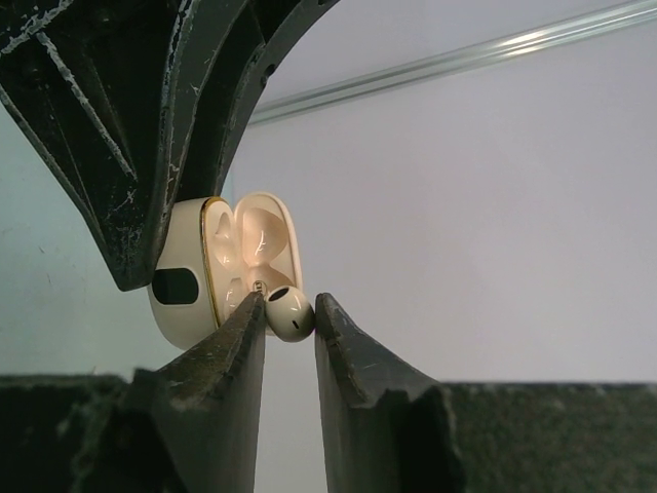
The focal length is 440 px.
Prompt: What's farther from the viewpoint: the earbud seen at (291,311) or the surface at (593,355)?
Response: The surface at (593,355).

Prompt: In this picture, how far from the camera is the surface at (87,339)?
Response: 0.467 m.

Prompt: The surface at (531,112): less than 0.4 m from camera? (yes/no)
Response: No.

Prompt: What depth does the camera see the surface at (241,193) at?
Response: 0.932 m.

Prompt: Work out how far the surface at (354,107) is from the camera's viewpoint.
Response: 0.911 m.

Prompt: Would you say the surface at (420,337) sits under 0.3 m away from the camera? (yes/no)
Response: No.

